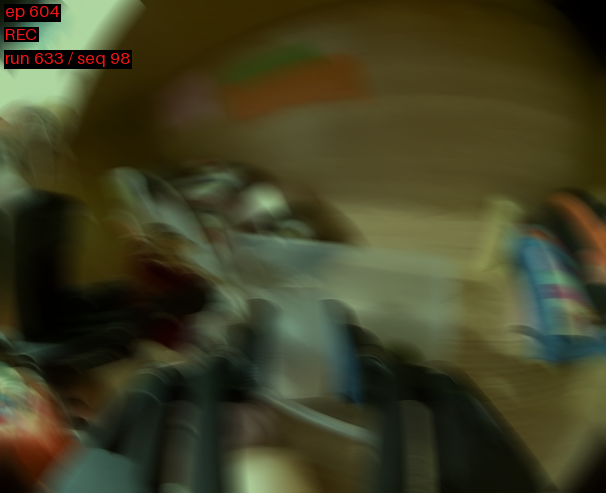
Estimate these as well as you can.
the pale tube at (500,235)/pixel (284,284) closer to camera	pale tube at (500,235)
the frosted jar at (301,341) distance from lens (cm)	9.7
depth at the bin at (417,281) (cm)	20.6
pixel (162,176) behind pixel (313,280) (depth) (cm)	14.1
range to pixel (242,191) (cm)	33.5
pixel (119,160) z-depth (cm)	36.0
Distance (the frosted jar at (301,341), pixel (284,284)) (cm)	22.3
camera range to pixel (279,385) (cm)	9.7
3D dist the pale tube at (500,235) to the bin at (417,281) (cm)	13.2
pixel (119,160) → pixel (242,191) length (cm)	31.6
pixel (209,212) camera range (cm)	31.1
